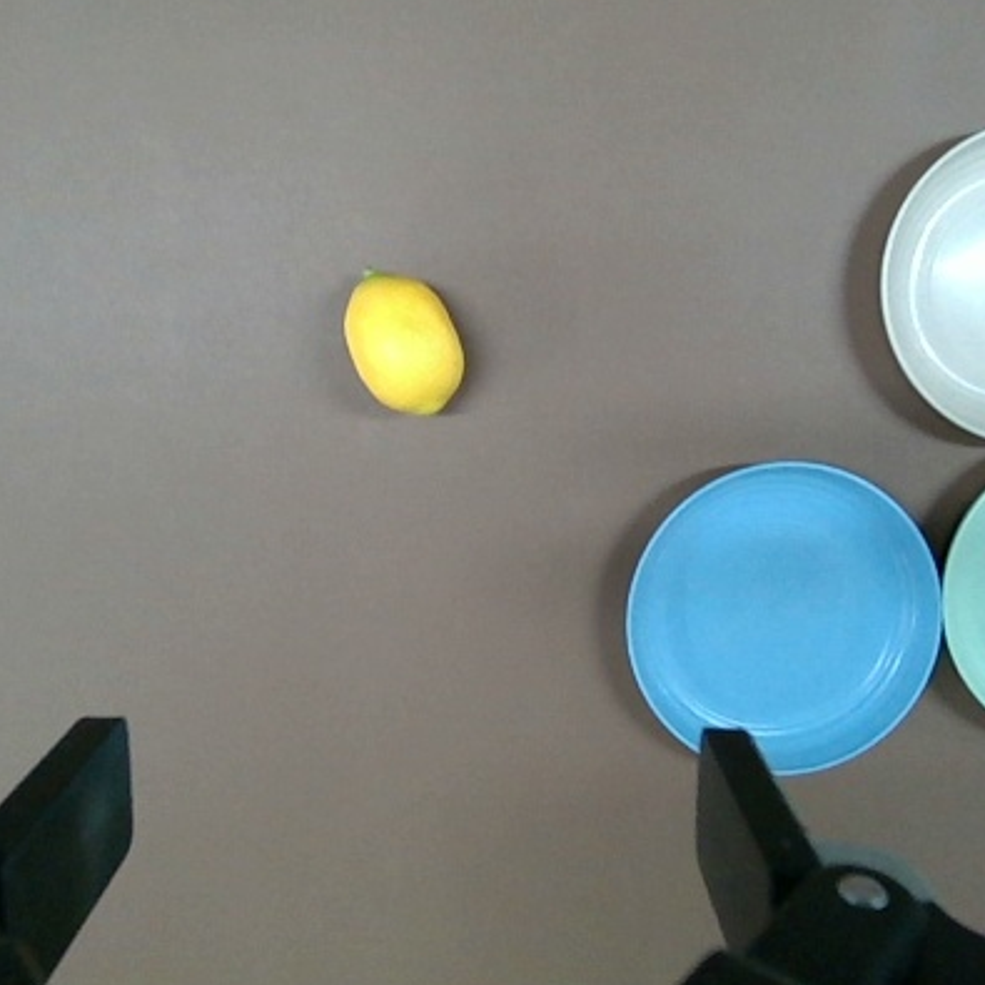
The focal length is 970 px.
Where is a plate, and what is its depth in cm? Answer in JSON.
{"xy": [781, 622], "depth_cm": 61.3}
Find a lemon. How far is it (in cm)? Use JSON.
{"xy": [405, 347], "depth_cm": 54.8}
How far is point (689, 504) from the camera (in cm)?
59.5
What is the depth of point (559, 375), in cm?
60.8
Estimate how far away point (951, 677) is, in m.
0.623
